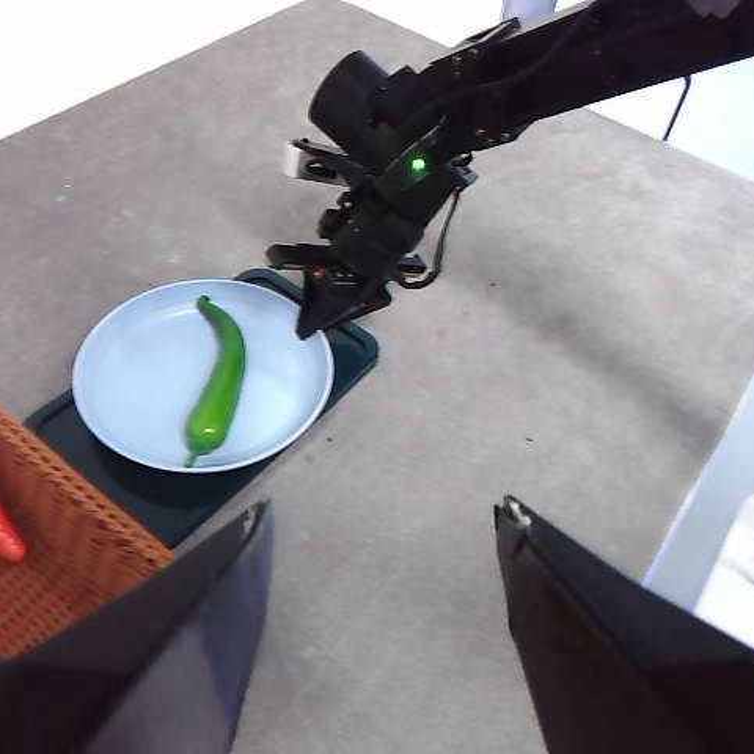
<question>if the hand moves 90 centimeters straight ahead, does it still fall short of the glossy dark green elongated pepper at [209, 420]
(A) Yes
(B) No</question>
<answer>(B)</answer>
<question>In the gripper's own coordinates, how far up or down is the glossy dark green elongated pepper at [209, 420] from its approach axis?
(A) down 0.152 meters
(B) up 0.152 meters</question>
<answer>(A)</answer>
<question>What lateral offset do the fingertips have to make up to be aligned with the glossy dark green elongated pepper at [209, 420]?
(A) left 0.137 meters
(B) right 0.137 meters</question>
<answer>(A)</answer>
